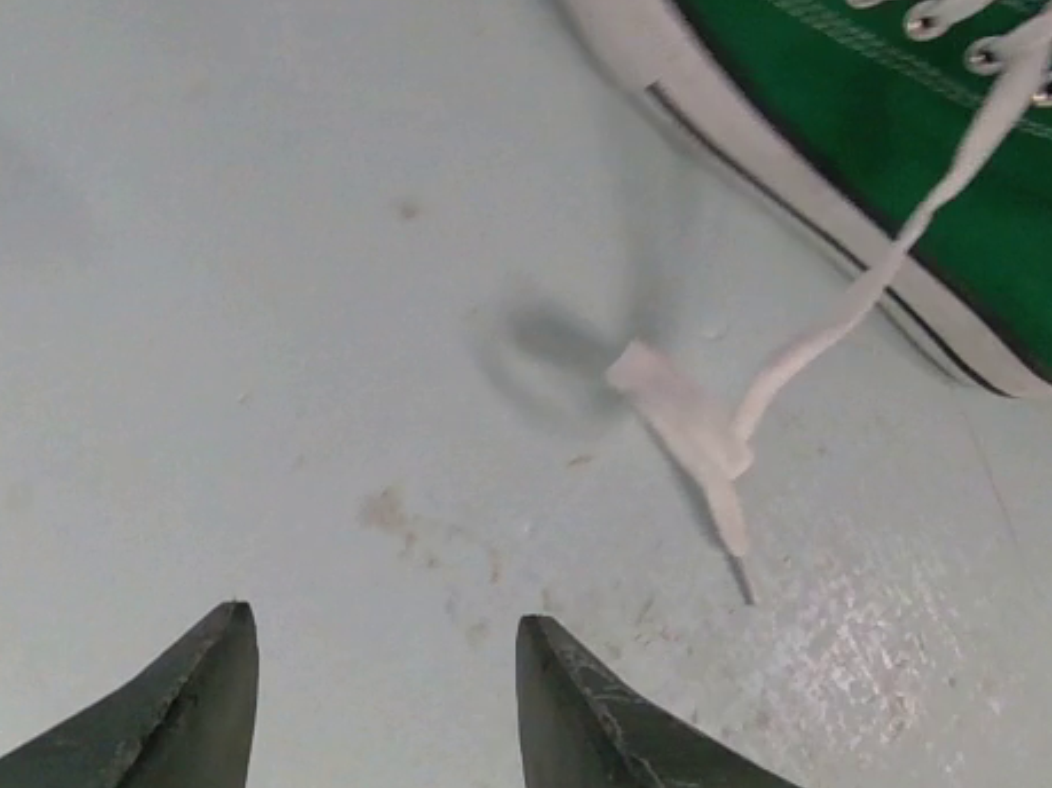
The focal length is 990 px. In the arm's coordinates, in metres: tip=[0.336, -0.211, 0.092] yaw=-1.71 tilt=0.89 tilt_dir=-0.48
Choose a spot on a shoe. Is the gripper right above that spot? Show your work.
Shoe: at (890, 88)
Where the gripper would land: (247, 572)
Offset right in the image ≈ 0.149 m
Offset up in the image ≈ 0.115 m
Image right, in the arm's axes = (cos(yaw), sin(yaw)) = (cos(-1.71), sin(-1.71)) = (-0.139, -0.990)
Image up, in the arm's axes = (-sin(yaw), cos(yaw)) = (0.990, -0.139)
Move = offset right × image right + offset up × image up = 0.149 × (-0.139, -0.990) + 0.115 × (0.990, -0.139) = (0.093, -0.163) m
New position = tip + move = (0.336, -0.211) + (0.093, -0.163) = (0.429, -0.374) m
Length of the move = √(0.093² + (-0.163)²) = 0.188 m
Lined up (within 0.02 m)? 0.188 ≥ 0.02, so no
